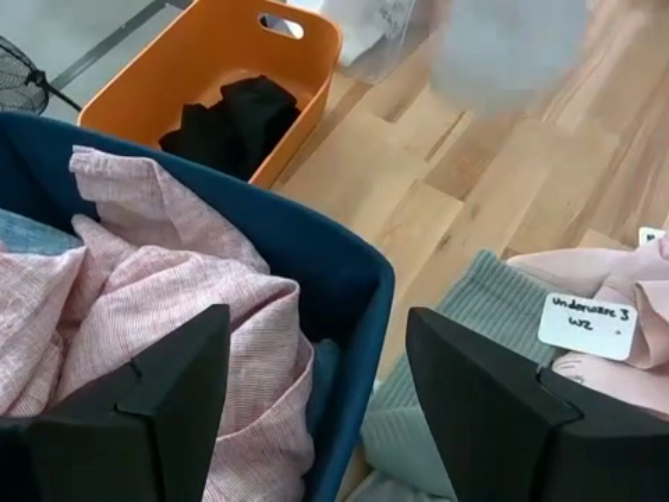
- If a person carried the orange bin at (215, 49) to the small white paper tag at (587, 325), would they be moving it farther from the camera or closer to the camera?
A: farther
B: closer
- B: closer
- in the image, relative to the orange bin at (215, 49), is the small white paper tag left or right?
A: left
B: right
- B: right
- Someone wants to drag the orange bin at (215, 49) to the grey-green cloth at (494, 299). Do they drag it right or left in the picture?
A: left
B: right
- B: right
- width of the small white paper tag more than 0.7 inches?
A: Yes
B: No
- A: Yes
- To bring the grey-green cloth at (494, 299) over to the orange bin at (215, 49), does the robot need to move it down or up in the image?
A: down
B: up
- B: up
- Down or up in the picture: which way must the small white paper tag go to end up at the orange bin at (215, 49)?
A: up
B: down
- A: up
